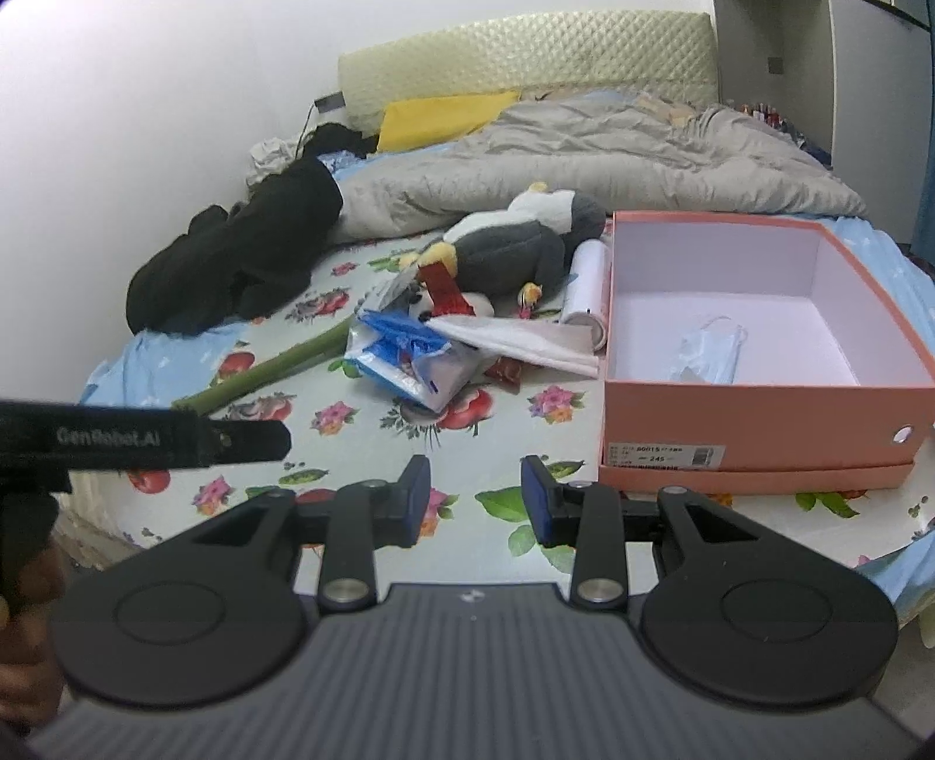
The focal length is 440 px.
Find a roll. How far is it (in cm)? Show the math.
Location: (586, 285)
Opposite edges: (565, 293), (609, 296)
Apparent size = sqrt((609 - 565)**2 + (296 - 293)**2) = 44 px
Actual size ~ 5.4 cm
Distance from the camera = focal length * actual size / apparent size = 440 * 5.4 / 44 = 54.0 cm
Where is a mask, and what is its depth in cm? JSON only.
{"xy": [711, 351], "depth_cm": 44.5}
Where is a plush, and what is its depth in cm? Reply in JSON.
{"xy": [514, 244], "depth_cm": 54.6}
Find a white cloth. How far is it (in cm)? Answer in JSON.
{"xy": [526, 341], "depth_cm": 48.2}
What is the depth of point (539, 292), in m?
0.57
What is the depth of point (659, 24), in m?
1.40
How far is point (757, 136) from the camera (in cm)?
92.0
